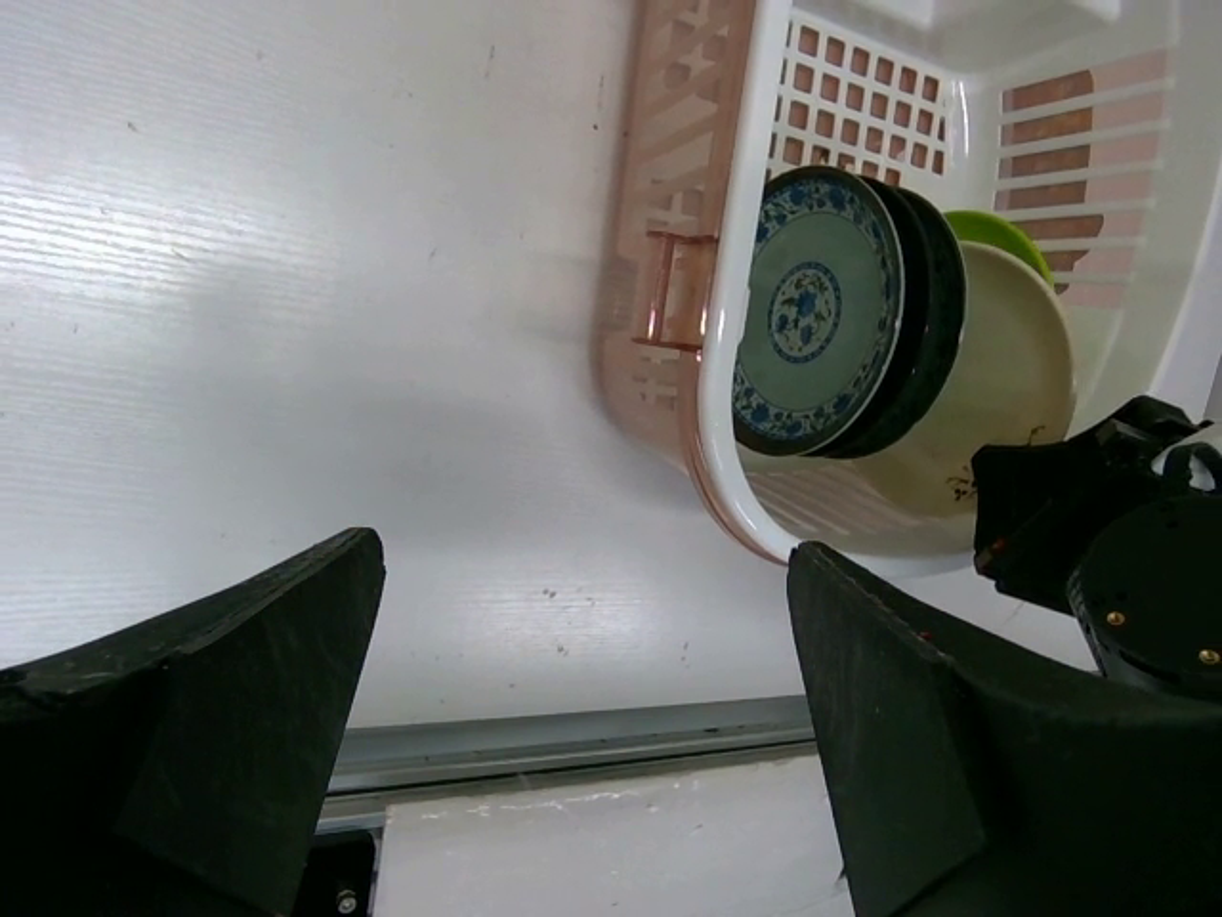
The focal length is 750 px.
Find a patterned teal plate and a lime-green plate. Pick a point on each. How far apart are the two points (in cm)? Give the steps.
Patterned teal plate: pixel (825, 310), depth ≈ 38.2 cm
Lime-green plate: pixel (999, 230), depth ≈ 41.8 cm
Offset across the image ≈ 12.1 cm
Depth offset = 41.8 - 38.2 = 3.6 cm
Straight-line distance = √(offset across the image² + depth offset²) = √(12.1² + 3.6²) = 12.6 cm
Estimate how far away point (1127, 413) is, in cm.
29.2
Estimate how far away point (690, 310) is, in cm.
29.4
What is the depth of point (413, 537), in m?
0.423
